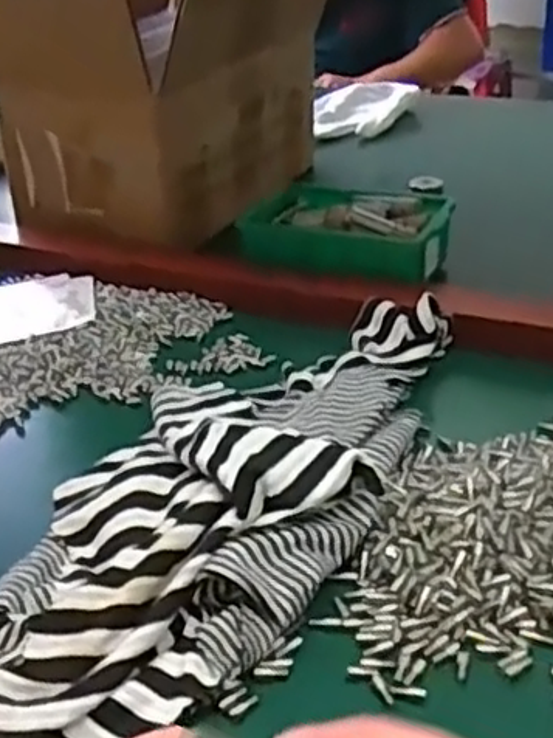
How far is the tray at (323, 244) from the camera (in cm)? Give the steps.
Edge pixels: (236, 225), (448, 242)
Real span ≈ 16.3 cm
Span in pixels = √((448 − 236)² + (242 − 225)²) = 213 px
Focal length ≈ 950 px
Depth = focal length × real span / span in pixels = 950 × 16.3 / 213 = 72.7 cm
